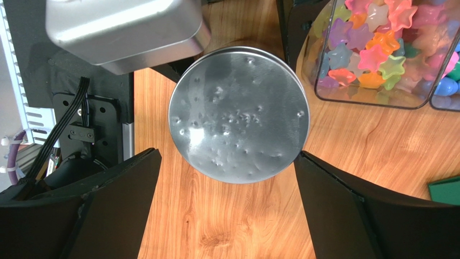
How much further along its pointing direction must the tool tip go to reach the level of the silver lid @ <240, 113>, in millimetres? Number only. 10
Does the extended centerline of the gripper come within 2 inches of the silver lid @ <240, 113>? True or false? True
